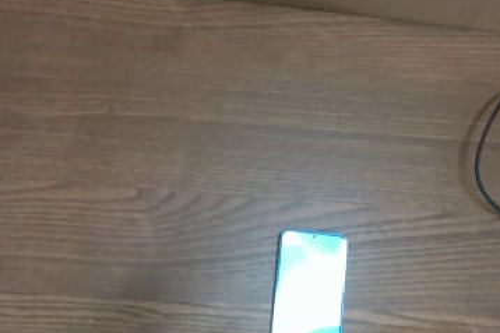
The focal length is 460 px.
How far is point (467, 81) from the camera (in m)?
0.584
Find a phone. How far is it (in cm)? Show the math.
Location: (310, 284)
Edges: (275, 303), (343, 307)
Span in pixels = √((343 - 275)² + (307 - 303)²) = 68 px
Actual span ≈ 7.5 cm
Distance from the camera = focal length × actual span / span in pixels = 460 × 7.5 / 68 = 50.7 cm
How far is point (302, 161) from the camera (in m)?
0.534
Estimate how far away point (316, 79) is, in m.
0.558
